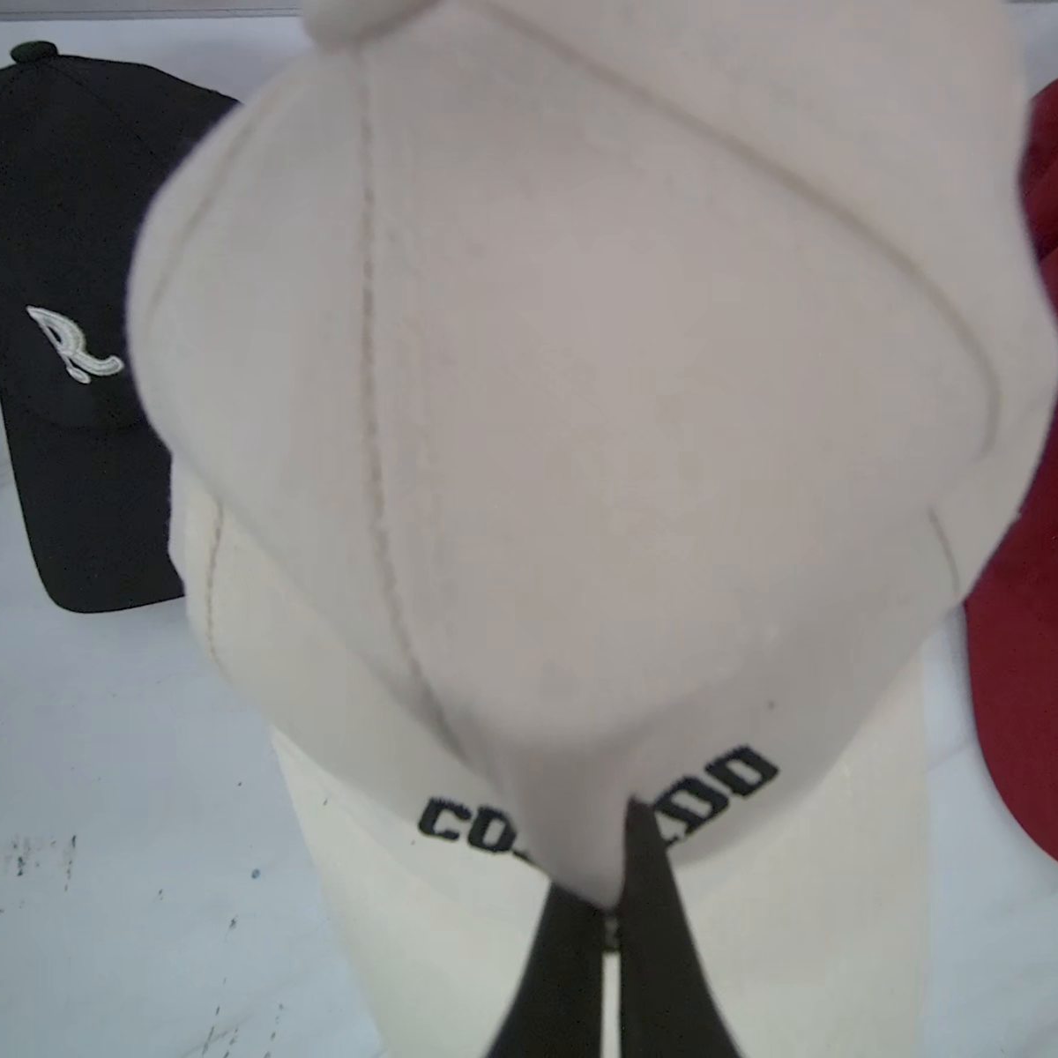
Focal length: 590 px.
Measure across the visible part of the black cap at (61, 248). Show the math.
True span ≈ 20.3 cm
Endpoints: (29, 540), (82, 58)
Span in pixels = √((82 - 29)² + (540 - 58)²) = 485 px
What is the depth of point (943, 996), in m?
0.249
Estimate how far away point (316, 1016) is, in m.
0.260
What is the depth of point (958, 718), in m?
0.263
